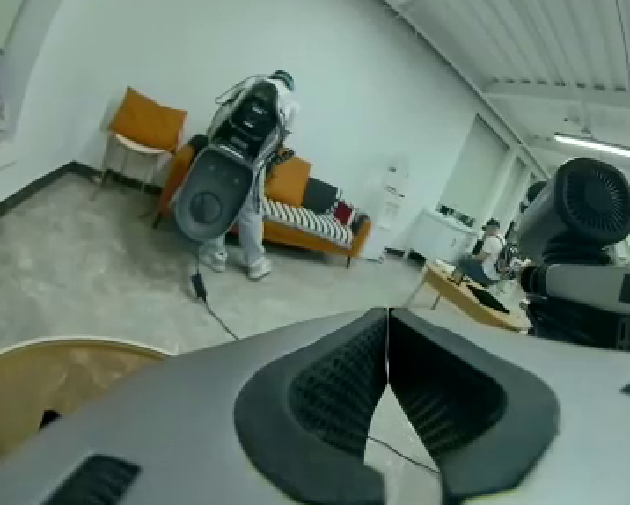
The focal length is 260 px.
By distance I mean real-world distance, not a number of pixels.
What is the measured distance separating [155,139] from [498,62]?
3.750m

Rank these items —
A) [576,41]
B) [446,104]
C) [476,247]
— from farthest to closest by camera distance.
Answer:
[476,247]
[446,104]
[576,41]

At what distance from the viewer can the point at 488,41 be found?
188.1 cm

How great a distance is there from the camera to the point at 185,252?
5.941ft

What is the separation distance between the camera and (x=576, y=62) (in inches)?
52.37

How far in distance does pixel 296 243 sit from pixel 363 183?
1228mm

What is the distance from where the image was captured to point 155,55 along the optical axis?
1.705 m

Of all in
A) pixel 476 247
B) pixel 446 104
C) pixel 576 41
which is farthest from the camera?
pixel 476 247

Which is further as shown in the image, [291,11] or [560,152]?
[560,152]

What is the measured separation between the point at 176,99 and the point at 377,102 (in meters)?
2.010

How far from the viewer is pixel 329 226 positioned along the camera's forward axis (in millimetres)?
2389

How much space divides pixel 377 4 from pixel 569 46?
210.5cm

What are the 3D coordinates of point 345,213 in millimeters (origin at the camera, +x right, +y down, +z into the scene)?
(290, -367, 2557)

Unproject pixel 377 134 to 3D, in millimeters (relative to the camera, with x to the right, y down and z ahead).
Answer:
(675, -1322, 2728)

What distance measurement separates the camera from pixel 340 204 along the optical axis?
2635 mm

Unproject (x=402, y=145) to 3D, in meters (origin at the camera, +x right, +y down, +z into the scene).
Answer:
(1.032, -1.286, 2.901)

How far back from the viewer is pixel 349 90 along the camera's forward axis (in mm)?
2390

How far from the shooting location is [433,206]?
360.9cm

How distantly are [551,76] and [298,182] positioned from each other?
124.51 inches

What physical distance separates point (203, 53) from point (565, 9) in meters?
3.158

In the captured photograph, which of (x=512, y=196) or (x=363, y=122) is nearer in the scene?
(x=363, y=122)

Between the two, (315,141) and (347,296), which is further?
(315,141)

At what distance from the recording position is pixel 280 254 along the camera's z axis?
2.413m
